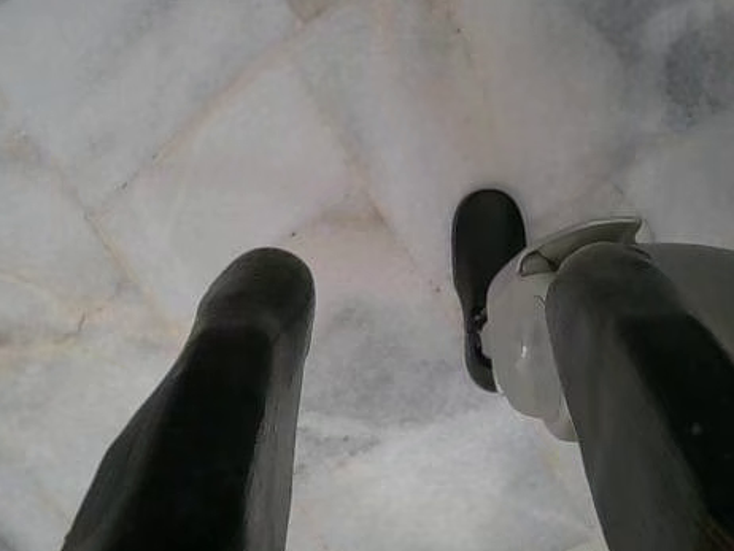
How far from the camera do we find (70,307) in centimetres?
63.7

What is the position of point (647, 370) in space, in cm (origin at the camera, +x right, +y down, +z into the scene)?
(3.1, 1.0, 7.0)

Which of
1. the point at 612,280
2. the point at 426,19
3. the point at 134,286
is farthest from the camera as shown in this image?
the point at 134,286

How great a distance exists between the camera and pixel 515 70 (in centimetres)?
56.9

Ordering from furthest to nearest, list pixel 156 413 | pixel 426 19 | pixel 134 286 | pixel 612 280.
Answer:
1. pixel 134 286
2. pixel 426 19
3. pixel 612 280
4. pixel 156 413

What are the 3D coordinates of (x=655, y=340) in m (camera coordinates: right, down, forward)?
(0.033, 0.008, 0.073)

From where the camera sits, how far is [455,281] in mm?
600

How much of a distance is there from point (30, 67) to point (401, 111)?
350 mm

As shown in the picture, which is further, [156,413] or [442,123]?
[442,123]

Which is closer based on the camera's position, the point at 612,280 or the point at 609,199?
the point at 612,280

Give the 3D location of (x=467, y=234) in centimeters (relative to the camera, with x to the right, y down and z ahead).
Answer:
(9.1, -3.7, 57.5)

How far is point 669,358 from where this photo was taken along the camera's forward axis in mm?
70

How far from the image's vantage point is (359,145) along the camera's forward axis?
1.935ft

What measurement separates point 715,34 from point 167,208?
52.6cm

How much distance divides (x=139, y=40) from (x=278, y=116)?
0.482ft

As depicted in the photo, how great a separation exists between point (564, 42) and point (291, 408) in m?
0.556

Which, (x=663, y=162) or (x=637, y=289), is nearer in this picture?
(x=637, y=289)

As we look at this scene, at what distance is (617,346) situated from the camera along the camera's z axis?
0.250ft

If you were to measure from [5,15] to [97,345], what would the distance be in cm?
32.3

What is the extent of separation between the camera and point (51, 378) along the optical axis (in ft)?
2.133

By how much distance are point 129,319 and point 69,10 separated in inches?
11.65

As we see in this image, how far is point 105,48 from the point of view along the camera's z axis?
0.590 meters

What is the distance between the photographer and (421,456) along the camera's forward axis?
0.633 meters
